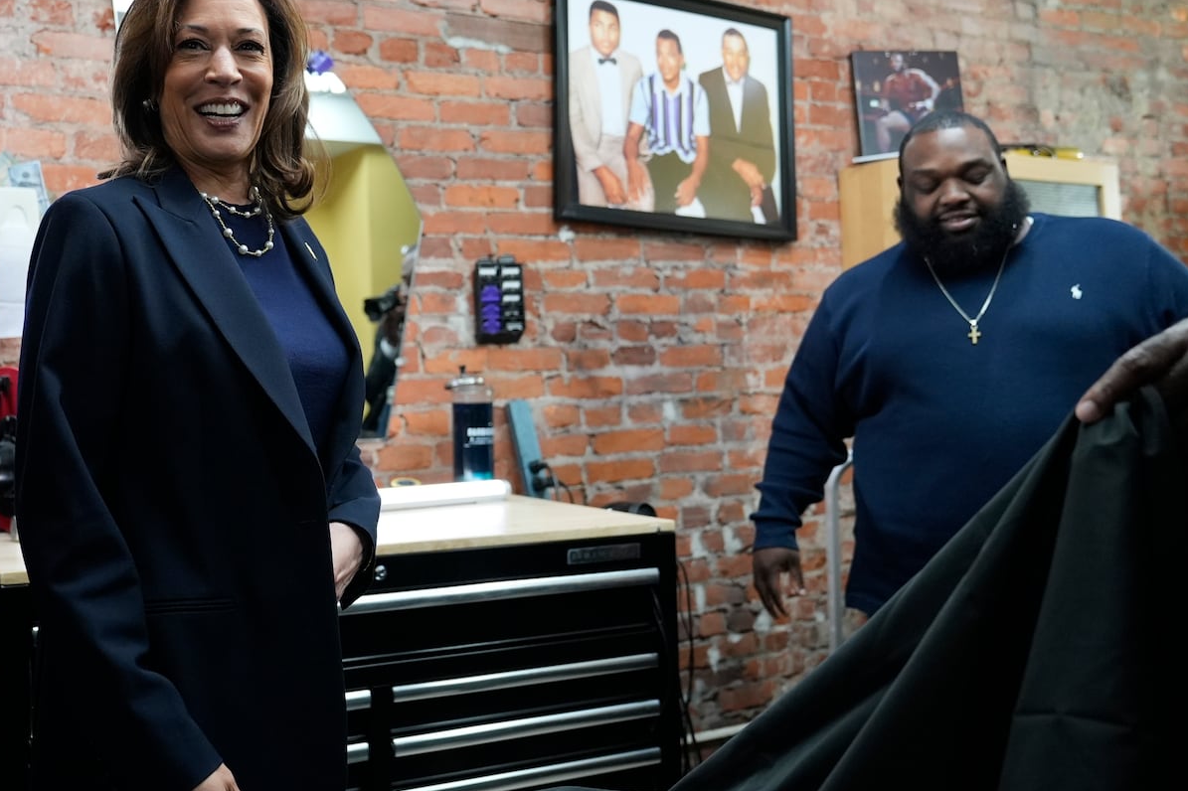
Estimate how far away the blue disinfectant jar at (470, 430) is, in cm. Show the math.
Edge pixels: (462, 365), (470, 481)
Real span ~ 33.5 cm
Apparent span = sqrt((470 - 462)**2 + (481 - 365)**2) = 116 px
Focal length ~ 1180 px
Distance from the camera = focal length * real span / apparent span = 1180 * 33.5 / 116 = 340.8 cm
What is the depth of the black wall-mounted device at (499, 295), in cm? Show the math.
Edge pixels: (497, 257), (500, 345)
Real span ~ 26.6 cm
Apparent span = sqrt((500 - 497)**2 + (345 - 257)**2) = 88 px
Distance from the camera = focal length * real span / apparent span = 1180 * 26.6 / 88 = 356.7 cm
